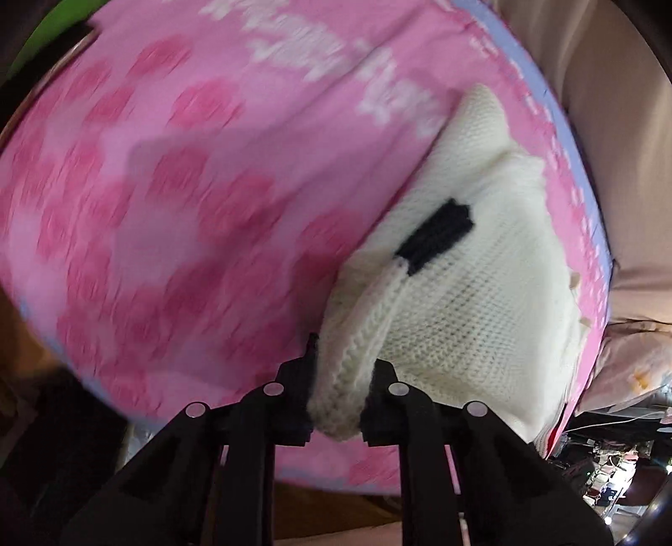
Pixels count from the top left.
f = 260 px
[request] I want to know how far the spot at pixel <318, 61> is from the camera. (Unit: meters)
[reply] Approximately 0.122 meters
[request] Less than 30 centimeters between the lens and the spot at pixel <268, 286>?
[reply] Yes
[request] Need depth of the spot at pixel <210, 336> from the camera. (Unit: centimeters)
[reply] Approximately 11.6 centimeters
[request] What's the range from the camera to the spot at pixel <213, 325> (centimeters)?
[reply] Approximately 11.5 centimeters
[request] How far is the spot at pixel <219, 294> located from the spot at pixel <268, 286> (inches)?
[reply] Approximately 1.0 inches
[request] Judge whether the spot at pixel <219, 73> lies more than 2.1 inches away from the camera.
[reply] Yes
